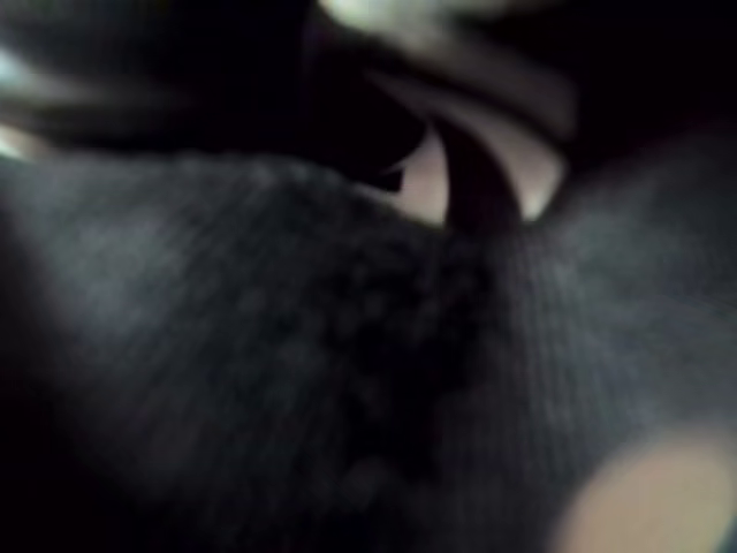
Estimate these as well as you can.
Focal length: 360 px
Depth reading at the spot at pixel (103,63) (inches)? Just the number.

2.1

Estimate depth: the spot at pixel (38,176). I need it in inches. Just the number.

2.4

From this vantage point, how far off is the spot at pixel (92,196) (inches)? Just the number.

2.4

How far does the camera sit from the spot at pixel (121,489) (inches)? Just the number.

2.3

